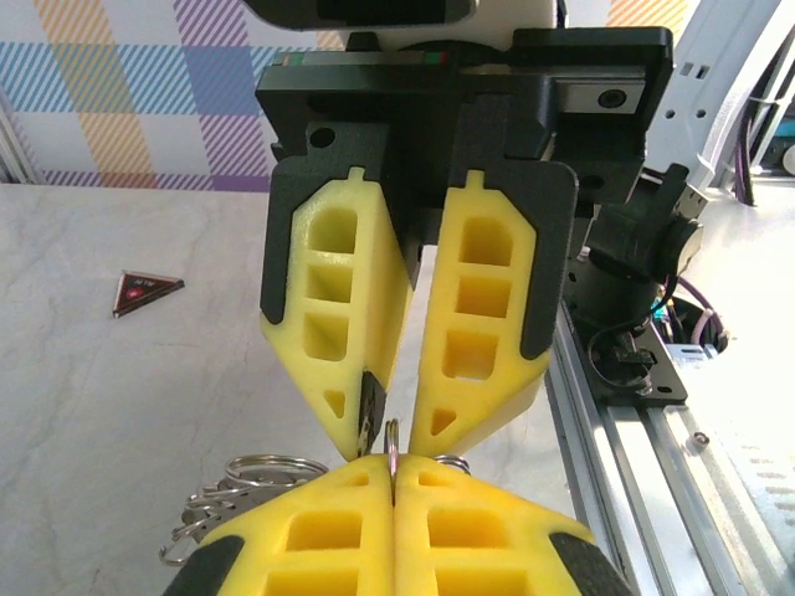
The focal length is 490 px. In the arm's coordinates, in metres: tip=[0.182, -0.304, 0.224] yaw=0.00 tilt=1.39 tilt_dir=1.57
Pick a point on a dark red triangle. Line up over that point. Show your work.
Dark red triangle: pixel (147, 291)
Going straight down, the gripper lands: below the image
Offset right in the image ~ -0.236 m
Offset up in the image ~ 0.328 m
Image right, in the arm's axes = (cos(yaw), sin(yaw)) = (cos(0.00), sin(0.00)) = (1.000, 0.000)
Image up, in the arm's axes = (-sin(yaw), cos(yaw)) = (0.000, 1.000)
Move = offset right * image right + offset up * image up = -0.236 * (1.000, 0.000) + 0.328 * (0.000, 1.000) = (-0.236, 0.328) m
Goal = tip + move = (0.182, -0.304) + (-0.236, 0.328) = (-0.054, 0.024) m
Length of the move = sqrt((-0.236)**2 + 0.328**2) = 0.404 m
Lined up already (within 0.02 m)? 0.404 >= 0.02, so no
